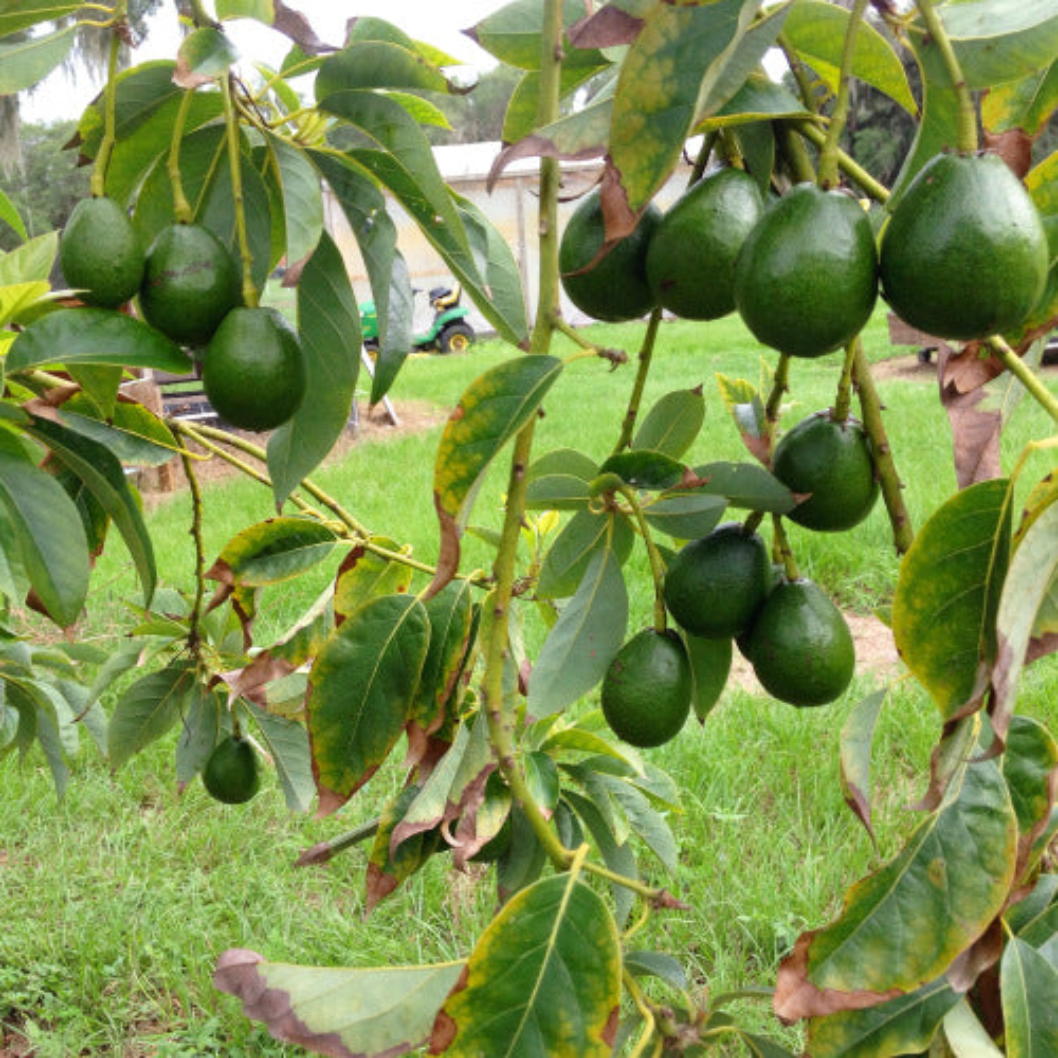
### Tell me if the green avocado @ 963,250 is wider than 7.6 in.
no

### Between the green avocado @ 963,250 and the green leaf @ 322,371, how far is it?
18.2 in

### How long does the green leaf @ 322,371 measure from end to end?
7.1 in

